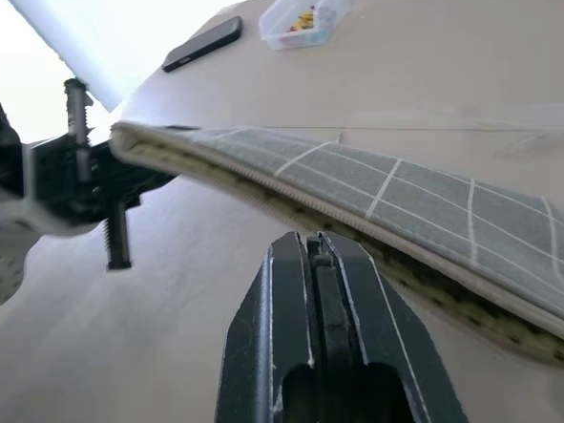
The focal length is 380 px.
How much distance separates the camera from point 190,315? Depth: 27.7 centimetres.
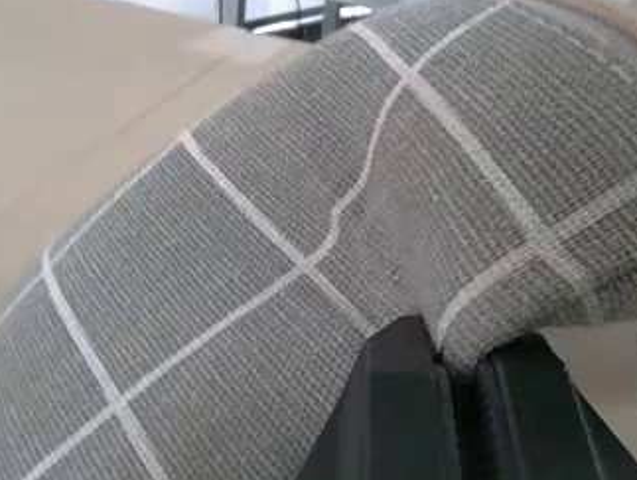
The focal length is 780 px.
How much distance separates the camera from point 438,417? Depth: 7.1 centimetres.
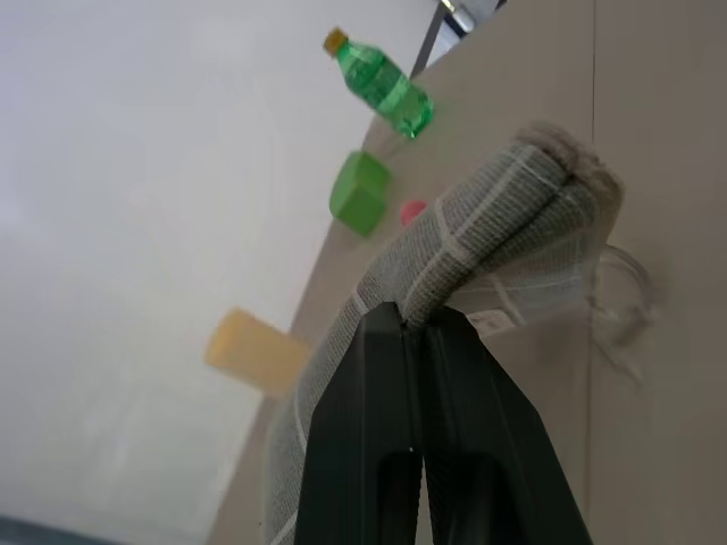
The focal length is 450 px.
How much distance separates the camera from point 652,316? Depth: 21.8 centimetres.
